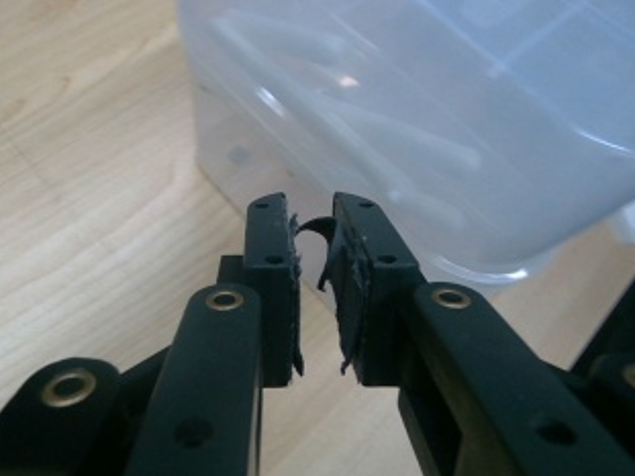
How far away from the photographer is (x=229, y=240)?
0.263 meters

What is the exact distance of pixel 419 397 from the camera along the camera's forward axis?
78 millimetres

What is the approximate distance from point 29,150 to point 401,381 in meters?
0.270

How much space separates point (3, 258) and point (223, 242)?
12.2cm

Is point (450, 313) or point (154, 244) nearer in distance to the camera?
point (450, 313)

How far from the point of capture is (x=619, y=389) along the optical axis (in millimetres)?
62

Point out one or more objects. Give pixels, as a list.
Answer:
- box wall (480, 117)

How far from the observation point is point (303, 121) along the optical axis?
180 millimetres

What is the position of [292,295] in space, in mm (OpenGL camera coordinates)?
(-5, -11, -86)

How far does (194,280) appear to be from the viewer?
24.8 centimetres

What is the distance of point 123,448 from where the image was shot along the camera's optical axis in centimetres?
5.8

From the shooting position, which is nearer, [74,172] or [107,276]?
[107,276]

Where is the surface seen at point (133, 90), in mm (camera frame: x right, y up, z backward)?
(-125, 100, -290)

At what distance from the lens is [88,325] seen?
226 millimetres

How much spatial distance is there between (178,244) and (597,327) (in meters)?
0.268

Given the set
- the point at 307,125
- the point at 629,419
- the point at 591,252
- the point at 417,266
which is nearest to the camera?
the point at 629,419

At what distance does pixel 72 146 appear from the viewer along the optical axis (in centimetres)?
26.4
